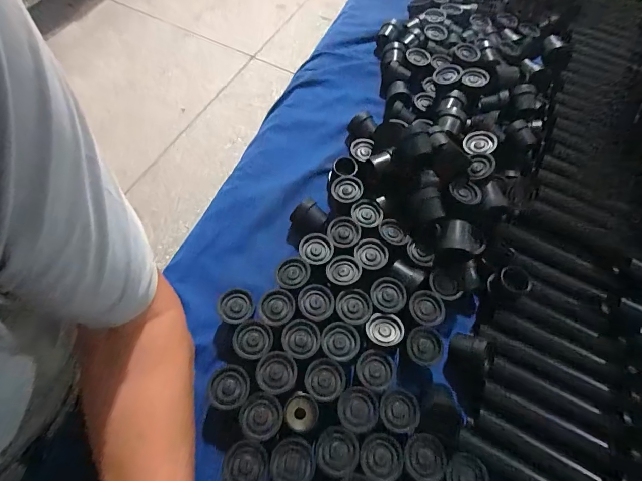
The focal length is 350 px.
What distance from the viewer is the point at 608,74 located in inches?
21.02

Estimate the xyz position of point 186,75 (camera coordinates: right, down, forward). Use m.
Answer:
(-0.641, -0.779, 1.671)

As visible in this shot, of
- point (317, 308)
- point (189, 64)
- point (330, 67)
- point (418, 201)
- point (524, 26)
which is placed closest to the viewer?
point (317, 308)

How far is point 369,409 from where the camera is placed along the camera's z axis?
0.298 m

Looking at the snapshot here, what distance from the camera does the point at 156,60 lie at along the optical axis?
5.533 feet

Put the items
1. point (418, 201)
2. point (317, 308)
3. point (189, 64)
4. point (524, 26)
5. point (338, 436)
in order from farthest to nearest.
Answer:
point (189, 64) → point (524, 26) → point (418, 201) → point (317, 308) → point (338, 436)

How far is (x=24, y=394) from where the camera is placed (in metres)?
0.282

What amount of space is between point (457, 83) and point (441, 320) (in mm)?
312

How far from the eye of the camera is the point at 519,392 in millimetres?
330

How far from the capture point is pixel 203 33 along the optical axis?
1.771 m

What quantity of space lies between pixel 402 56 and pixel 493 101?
15.1cm

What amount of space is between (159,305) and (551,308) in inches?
15.12

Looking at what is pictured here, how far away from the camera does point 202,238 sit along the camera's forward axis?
1.324 feet

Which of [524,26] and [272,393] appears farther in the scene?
[524,26]

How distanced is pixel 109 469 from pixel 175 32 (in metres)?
2.012

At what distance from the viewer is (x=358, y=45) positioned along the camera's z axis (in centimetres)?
57.5

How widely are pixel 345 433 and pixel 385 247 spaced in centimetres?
18.2

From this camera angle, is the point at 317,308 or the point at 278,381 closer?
the point at 278,381

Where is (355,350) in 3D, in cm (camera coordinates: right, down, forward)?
(3.1, 10.1, 32.0)

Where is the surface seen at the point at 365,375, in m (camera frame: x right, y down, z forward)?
(0.039, 0.121, 0.311)

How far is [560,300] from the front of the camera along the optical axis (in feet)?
1.238

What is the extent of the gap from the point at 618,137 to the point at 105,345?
62.1 centimetres
